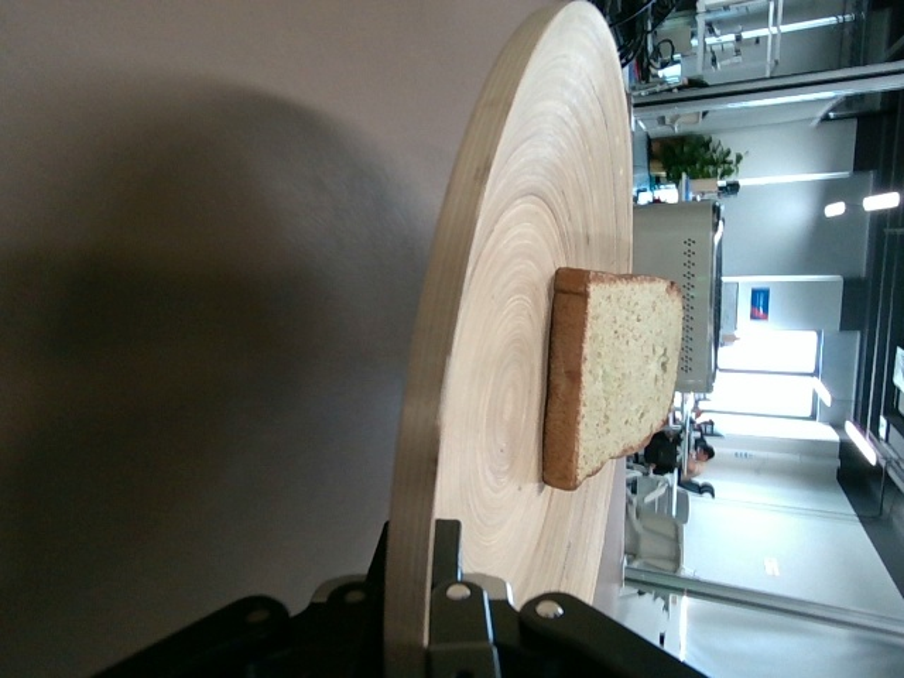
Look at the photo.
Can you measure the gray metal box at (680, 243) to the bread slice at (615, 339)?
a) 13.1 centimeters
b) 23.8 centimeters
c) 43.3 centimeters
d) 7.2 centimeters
c) 43.3 centimeters
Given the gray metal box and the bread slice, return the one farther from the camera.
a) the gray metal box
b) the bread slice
a) the gray metal box
